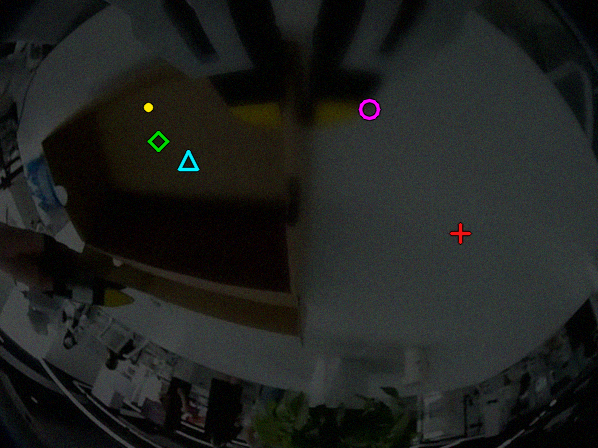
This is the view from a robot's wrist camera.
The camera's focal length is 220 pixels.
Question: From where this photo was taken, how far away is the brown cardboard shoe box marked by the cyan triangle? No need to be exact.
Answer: Somewhere near 18 cm.

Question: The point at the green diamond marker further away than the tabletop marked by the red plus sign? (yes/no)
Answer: No

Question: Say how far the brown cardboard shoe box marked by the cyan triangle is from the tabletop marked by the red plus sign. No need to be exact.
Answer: It's about 29 cm.

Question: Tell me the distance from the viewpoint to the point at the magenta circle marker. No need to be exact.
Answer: 15 cm.

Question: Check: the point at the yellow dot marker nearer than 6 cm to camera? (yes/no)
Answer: No

